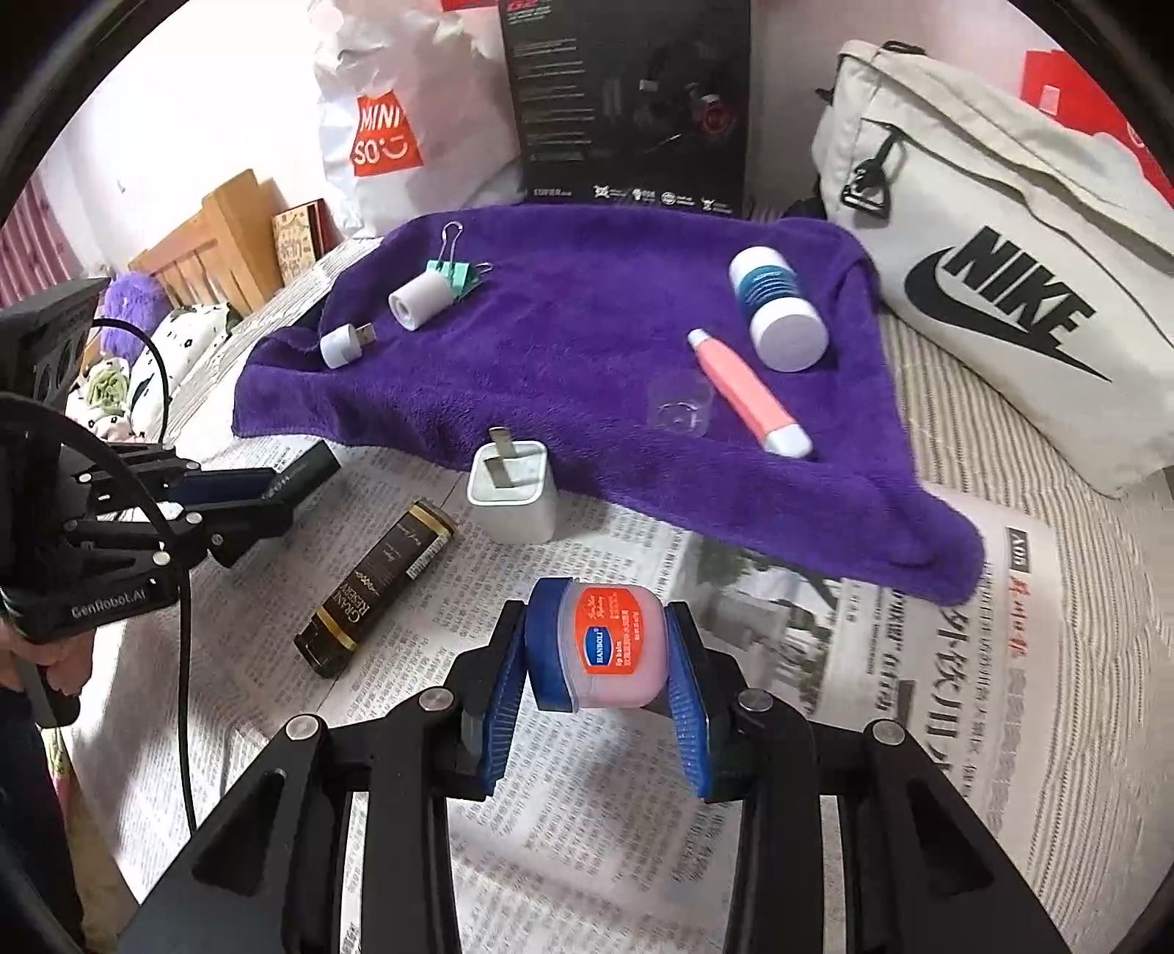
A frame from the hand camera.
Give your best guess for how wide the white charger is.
3.0 cm
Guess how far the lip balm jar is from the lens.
10.4 cm
